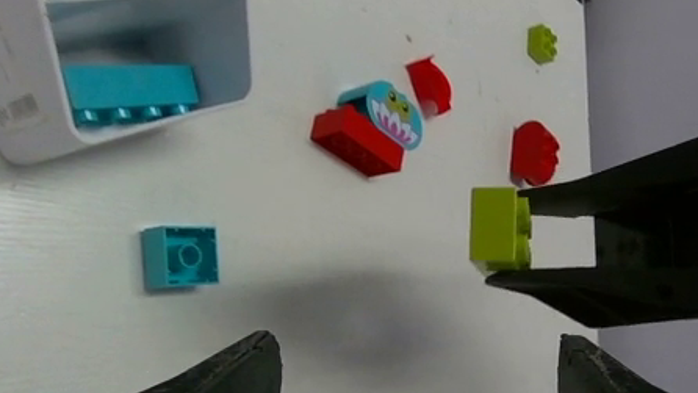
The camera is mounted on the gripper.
> Please say if the green brick at x=501, y=213 is on the left or right of the tool.
Right
> find the forward offset of the green brick at x=501, y=213 from the fingertips along the approach axis
102 mm
